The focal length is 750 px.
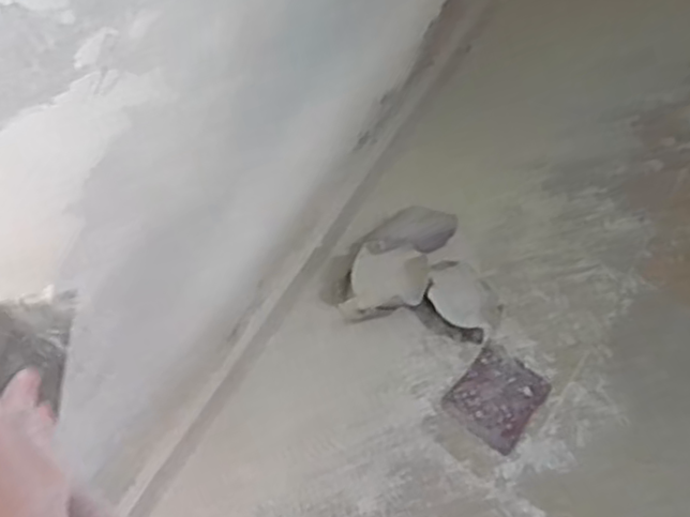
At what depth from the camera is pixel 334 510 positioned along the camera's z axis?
750 mm

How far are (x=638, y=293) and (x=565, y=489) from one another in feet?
0.815

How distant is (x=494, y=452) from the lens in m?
0.789

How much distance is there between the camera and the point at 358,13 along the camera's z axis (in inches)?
26.09

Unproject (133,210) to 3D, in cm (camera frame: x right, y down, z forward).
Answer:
(-12.3, -2.8, 42.9)

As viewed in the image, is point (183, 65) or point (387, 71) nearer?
point (183, 65)

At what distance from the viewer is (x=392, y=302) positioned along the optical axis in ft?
2.720

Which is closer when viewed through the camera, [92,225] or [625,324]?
[92,225]

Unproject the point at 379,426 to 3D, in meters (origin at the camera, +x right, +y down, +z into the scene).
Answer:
(0.035, 0.175, 0.791)

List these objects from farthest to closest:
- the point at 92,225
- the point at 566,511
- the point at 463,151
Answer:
the point at 463,151 → the point at 566,511 → the point at 92,225

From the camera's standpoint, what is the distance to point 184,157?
45.6 cm

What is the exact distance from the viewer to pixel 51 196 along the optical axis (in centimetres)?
34.3

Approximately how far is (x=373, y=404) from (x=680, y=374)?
1.083 ft

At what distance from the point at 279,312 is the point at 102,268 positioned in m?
0.411

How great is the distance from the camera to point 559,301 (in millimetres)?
877

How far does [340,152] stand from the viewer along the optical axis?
0.771m

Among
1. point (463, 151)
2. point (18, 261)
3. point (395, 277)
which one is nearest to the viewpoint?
point (18, 261)

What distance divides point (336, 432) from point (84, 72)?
21.48 inches

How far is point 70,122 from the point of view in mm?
326

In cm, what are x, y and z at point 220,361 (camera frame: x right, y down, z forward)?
(-11.9, 9.8, 70.7)

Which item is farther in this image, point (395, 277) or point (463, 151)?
point (463, 151)

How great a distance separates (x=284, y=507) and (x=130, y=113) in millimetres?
494

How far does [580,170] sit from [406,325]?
0.298 m
